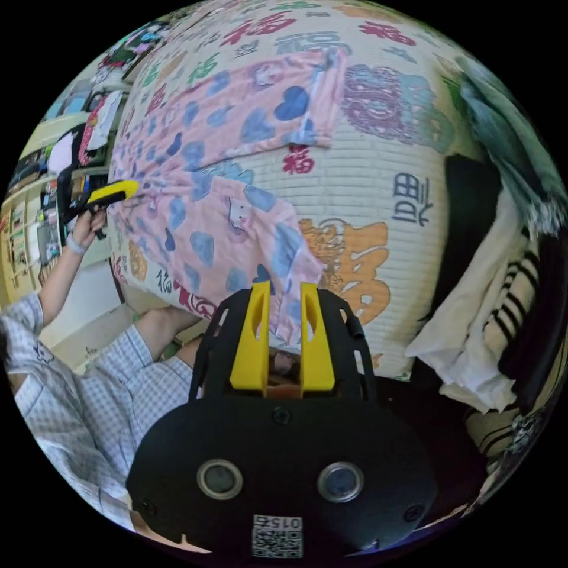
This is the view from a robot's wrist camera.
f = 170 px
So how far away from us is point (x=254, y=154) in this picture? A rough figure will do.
Approximately 194 mm

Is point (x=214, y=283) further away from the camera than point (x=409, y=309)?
Yes

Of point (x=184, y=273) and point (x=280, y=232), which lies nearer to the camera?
Point (x=280, y=232)

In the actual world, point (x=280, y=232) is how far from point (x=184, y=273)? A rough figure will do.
Approximately 251 mm

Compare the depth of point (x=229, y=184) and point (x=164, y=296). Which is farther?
Point (x=164, y=296)

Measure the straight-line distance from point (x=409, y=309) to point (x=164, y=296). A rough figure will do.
Approximately 574 mm

